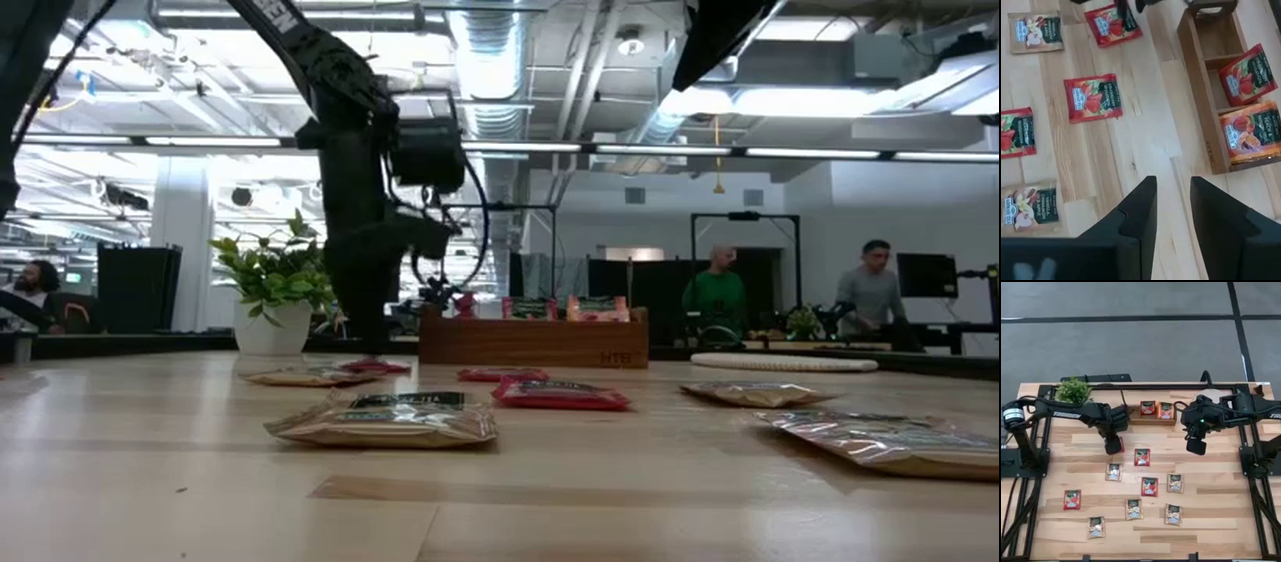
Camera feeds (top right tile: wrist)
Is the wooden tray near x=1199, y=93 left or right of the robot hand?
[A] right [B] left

[A]

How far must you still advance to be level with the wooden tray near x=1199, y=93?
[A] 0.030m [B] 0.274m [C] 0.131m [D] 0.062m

[B]

